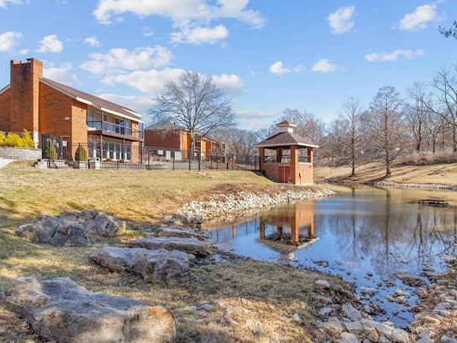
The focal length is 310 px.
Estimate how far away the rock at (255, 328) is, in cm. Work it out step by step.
Endpoints: (247, 319), (264, 335)
Real size ≈ 29.4 cm
Size in pixels = √((264 − 247)² + (335 − 319)²) = 23 px
Depth = focal length × real size / size in pixels = 310 × 29.4 / 23 = 396.3 cm
